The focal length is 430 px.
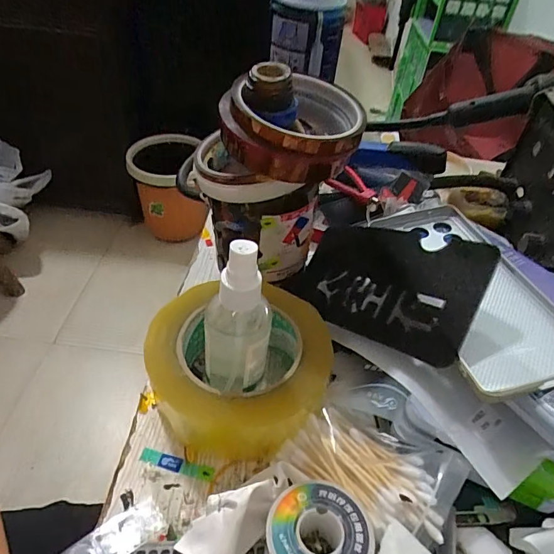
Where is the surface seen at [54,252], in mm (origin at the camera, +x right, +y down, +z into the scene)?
(-701, -76, 1372)

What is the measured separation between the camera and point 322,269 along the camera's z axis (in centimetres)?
36.8

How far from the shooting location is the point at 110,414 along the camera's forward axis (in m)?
0.992

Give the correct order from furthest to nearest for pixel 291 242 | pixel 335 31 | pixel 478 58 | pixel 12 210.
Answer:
pixel 12 210
pixel 478 58
pixel 335 31
pixel 291 242

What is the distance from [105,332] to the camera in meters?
1.353

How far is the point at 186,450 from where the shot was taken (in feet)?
0.932

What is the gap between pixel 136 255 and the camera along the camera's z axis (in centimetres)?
152.5

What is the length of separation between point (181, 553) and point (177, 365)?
0.103 metres

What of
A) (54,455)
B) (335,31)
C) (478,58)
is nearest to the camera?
(335,31)

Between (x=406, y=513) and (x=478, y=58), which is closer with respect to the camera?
(x=406, y=513)

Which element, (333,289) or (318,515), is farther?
(333,289)

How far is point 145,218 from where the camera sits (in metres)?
1.490

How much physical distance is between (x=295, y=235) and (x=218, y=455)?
0.165m

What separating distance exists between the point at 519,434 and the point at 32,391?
1052 millimetres

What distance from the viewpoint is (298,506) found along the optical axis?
0.757 feet

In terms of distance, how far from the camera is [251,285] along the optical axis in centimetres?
22.6

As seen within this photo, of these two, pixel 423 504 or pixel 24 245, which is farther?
pixel 24 245

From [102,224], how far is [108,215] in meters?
0.039

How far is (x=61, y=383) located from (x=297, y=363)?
93.2 cm

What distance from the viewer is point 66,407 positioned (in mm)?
989

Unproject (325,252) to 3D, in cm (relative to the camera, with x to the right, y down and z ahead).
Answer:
(4.2, -2.1, 38.0)

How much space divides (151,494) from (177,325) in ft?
0.344

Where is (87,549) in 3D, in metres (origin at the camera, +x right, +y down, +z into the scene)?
(-0.103, 0.147, 0.235)
